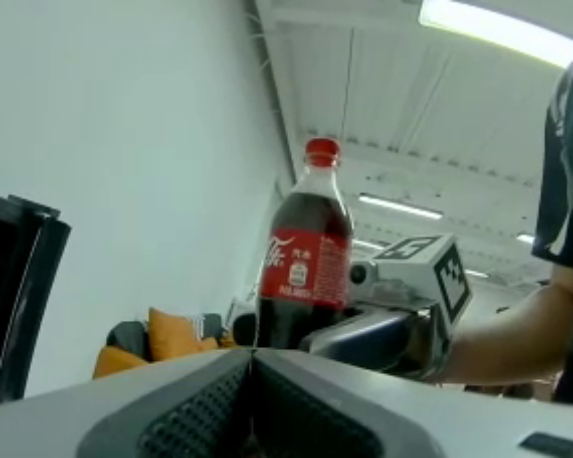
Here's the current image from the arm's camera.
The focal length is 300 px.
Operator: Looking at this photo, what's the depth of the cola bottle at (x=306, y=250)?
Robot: About 20cm
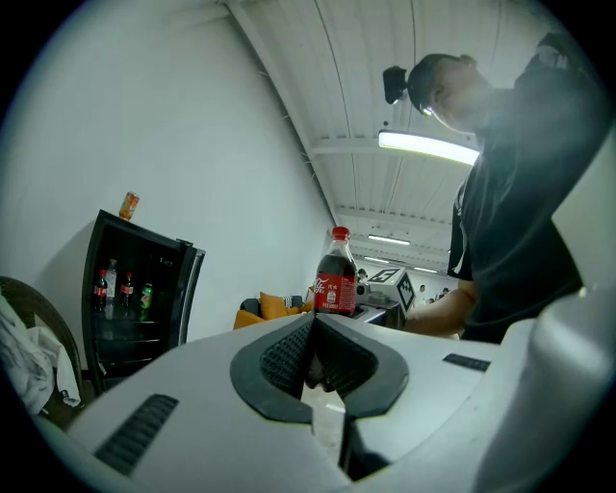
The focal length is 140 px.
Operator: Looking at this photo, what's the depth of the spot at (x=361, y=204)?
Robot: About 316cm
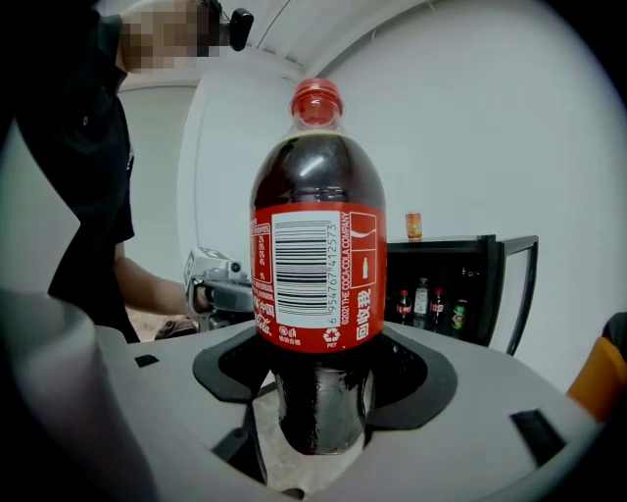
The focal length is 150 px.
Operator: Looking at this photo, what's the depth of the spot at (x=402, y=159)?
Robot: About 71cm
